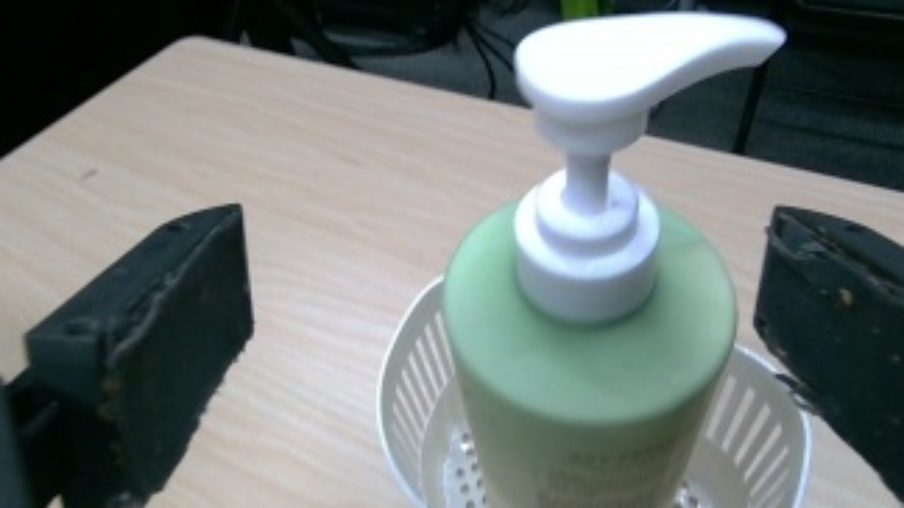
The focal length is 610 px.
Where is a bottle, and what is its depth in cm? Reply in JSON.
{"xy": [590, 291], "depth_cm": 13.9}
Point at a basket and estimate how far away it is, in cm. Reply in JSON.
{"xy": [740, 492], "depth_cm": 26.8}
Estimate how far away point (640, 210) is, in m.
0.14
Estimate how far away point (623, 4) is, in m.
1.87
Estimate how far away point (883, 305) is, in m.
0.07
